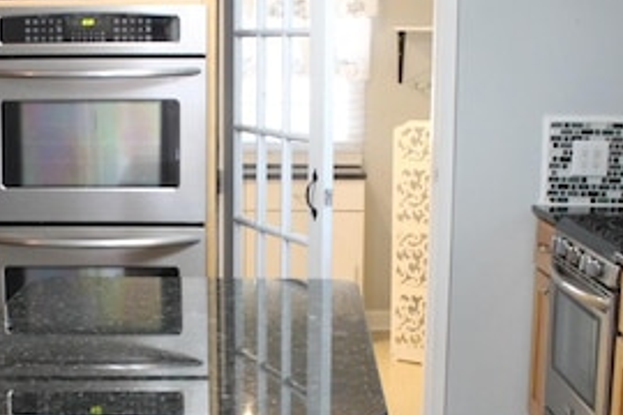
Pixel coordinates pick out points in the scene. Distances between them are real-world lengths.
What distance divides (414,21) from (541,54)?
1.92m

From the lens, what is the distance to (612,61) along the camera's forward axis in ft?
14.4

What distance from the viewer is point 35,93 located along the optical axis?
379 cm

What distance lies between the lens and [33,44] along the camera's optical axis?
3.77 metres

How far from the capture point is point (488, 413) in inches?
177

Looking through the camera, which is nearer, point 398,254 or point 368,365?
point 368,365

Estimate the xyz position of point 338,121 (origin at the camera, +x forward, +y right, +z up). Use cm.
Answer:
(618, 12, 42)

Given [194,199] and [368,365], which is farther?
[194,199]

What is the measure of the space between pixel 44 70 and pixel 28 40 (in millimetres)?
101

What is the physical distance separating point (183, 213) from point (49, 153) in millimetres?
454

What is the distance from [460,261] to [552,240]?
15.9 inches

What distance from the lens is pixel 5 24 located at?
3758 mm

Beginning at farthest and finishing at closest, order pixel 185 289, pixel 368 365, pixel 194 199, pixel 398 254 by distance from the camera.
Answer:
pixel 398 254, pixel 194 199, pixel 185 289, pixel 368 365

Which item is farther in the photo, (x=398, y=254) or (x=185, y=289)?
(x=398, y=254)

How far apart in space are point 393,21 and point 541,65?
1947 mm

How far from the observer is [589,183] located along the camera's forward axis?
4.44m

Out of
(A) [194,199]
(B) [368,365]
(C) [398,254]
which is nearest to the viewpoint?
(B) [368,365]

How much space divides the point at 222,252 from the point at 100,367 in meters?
2.03

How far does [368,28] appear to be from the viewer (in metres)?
6.19

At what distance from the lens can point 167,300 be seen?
267 centimetres

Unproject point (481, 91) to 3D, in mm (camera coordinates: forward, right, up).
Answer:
(4381, 565, 389)

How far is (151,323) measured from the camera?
2.45m

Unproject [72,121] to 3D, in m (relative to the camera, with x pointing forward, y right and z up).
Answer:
(3.83, -0.73, 0.27)
